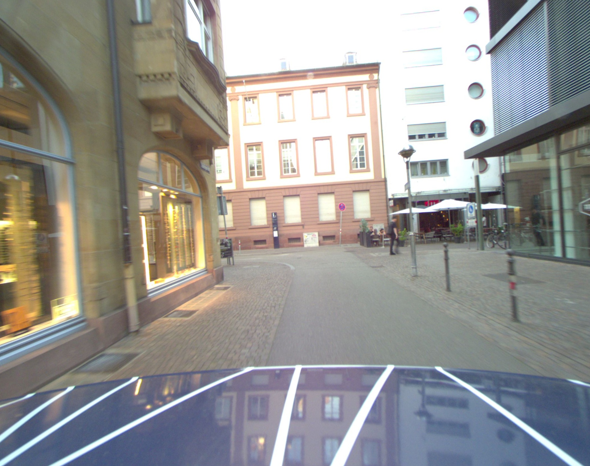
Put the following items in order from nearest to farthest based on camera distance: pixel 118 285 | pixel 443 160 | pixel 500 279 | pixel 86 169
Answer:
pixel 86 169 < pixel 118 285 < pixel 500 279 < pixel 443 160

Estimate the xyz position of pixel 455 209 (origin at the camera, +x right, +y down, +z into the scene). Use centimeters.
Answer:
(1229, -175, 2053)

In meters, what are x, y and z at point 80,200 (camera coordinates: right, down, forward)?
(-2.77, -0.42, 3.56)

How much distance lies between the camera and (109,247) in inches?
156

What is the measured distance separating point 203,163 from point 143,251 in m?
2.64

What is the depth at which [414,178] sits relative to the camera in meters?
20.7

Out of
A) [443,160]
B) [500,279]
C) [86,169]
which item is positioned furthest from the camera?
[443,160]

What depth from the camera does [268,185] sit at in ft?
70.4

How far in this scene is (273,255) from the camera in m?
18.6

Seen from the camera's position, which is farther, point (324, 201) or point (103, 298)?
point (324, 201)

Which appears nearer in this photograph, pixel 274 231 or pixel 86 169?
pixel 86 169

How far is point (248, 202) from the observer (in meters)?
21.6

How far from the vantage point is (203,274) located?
302 inches

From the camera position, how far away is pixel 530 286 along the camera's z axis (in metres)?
6.10

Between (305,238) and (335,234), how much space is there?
7.69 feet

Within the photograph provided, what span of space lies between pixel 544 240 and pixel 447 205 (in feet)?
30.0

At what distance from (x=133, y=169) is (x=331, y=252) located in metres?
13.8

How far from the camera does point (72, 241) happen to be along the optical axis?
353 centimetres

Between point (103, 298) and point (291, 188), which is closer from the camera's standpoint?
point (103, 298)

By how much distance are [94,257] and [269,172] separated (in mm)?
18444

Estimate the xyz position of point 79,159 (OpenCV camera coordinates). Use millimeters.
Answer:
(-2803, -963, 3581)

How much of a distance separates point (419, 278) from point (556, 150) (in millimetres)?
5195

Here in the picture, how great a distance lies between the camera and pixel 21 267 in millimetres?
3376
